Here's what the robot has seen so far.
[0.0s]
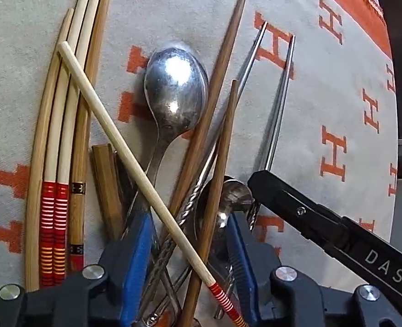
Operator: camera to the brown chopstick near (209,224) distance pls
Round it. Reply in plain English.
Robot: The brown chopstick near (209,224) sits about 15 centimetres away.
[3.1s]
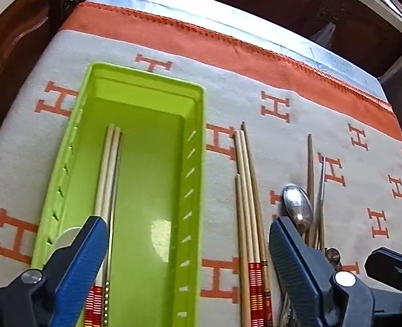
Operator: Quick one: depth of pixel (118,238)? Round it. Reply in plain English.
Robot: It's roughly 23 centimetres from the lens.
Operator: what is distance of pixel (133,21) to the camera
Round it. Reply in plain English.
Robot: 36 centimetres from the camera.
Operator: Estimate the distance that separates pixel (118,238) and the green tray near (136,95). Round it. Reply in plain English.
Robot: My estimate is 15 centimetres.
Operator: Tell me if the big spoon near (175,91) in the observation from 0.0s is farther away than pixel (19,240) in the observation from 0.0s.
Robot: yes
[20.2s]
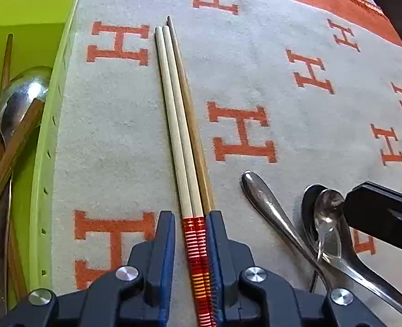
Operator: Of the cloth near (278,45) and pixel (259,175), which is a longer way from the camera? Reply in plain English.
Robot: It's the cloth near (278,45).
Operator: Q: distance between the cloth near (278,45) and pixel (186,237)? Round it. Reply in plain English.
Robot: Somewhere around 19 centimetres.
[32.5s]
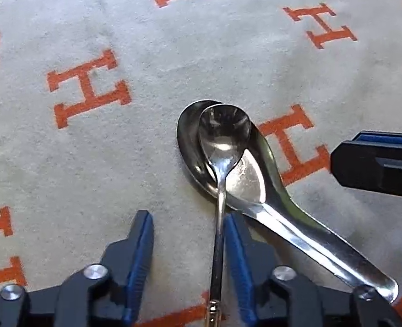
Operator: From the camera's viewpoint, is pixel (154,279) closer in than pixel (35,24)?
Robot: yes
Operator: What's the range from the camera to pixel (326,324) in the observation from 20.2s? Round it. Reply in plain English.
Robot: Pixel (326,324) in the observation from 20.2s sits about 6 centimetres away.
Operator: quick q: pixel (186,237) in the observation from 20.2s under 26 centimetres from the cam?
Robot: yes
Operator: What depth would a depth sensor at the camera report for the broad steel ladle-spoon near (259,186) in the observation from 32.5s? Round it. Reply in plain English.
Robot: Maybe 13 centimetres.
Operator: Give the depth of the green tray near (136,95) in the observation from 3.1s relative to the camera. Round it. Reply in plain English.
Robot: It's 28 centimetres away.
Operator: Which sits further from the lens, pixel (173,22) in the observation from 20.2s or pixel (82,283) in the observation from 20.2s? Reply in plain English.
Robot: Pixel (173,22) in the observation from 20.2s is farther.
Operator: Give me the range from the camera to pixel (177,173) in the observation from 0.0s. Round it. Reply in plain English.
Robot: Somewhere near 16 centimetres.
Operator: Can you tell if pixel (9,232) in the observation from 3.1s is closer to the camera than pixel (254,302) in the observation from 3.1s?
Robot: yes
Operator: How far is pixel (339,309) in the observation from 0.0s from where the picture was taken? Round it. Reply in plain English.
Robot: Close to 7 centimetres.
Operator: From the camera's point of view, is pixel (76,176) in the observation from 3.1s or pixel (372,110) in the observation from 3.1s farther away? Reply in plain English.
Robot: Pixel (372,110) in the observation from 3.1s is the more distant one.
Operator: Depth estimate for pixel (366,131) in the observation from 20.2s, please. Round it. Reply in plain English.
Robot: Close to 24 centimetres.
